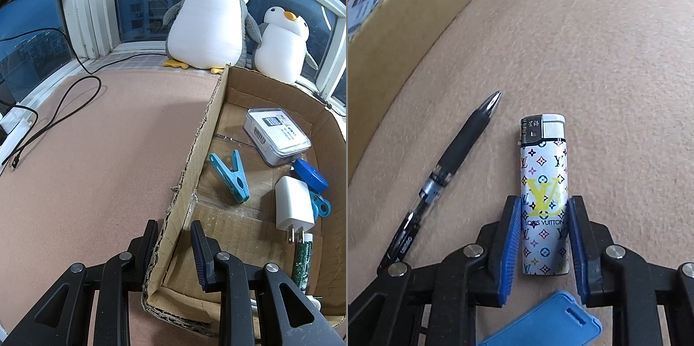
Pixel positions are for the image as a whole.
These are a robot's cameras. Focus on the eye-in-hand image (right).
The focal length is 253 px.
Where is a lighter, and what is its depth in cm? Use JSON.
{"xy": [543, 202], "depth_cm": 11.2}
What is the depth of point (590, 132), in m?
0.138
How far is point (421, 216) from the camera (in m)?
0.127
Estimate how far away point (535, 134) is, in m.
0.119
